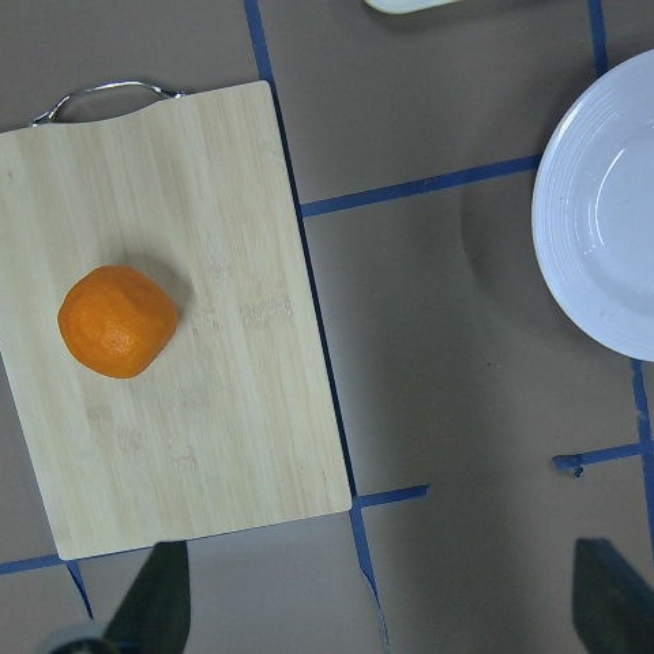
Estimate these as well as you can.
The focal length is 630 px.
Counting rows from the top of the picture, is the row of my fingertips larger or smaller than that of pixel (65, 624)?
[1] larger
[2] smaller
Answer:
[2]
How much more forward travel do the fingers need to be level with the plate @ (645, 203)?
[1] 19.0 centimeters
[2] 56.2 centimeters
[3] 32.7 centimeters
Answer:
[3]
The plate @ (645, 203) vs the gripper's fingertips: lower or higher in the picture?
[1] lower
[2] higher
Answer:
[2]
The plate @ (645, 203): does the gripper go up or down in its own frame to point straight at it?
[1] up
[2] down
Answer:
[1]
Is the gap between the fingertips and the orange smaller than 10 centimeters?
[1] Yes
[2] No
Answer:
[2]
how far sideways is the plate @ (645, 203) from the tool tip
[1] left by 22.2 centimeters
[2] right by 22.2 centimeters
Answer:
[2]
